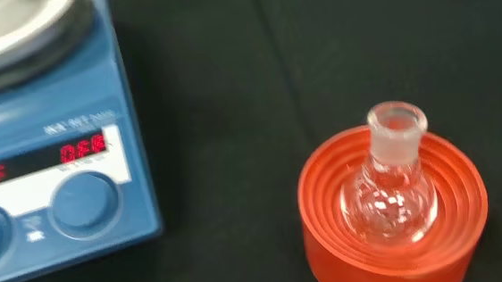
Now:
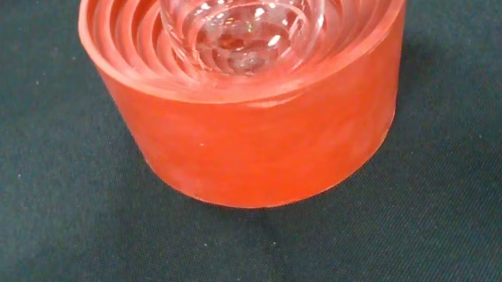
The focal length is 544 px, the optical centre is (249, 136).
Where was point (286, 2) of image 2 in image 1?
[416, 209]
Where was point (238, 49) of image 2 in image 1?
[386, 230]
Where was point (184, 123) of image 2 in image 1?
[360, 277]
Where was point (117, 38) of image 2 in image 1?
[316, 213]
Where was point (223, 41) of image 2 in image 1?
[378, 225]
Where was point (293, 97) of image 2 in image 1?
[423, 275]
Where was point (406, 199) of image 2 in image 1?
out of view
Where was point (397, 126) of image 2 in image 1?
[469, 274]
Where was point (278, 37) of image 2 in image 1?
[409, 227]
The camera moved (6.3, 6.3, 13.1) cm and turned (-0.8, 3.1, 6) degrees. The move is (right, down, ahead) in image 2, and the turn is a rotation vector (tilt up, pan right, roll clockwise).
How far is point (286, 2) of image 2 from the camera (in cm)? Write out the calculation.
Same point in image 1: (416, 209)
Lens distortion: small
Without the rotation = (416, 209) rotated by (0.8, -3.1, -6) degrees = (390, 184)
Shift in y = 184 - 2 = 182 px
Pixels from centre = 184 - 136 = 48 px
Depth = (focal length · move down - pixels from centre · move ahead) / shift = (544 · 6.3 - 48 · 13.1) / 182 = (3427.2 - 628.8) / 182 = 2798.4 / 182 = 15.4 cm
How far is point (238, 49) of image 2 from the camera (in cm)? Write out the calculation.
Same point in image 1: (386, 230)
Lens distortion: small
Without the rotation = (386, 230) rotated by (0.8, -3.1, -6) degrees = (363, 208)
Shift in y = 208 - 49 = 159 px
Pixels from centre = 208 - 136 = 72 px
Depth = (focal length · move down - pixels from centre · move ahead) / shift = (544 · 6.3 - 72 · 13.1) / 159 = (3427.2 - 943.2) / 159 = 2484 / 159 = 15.6 cm
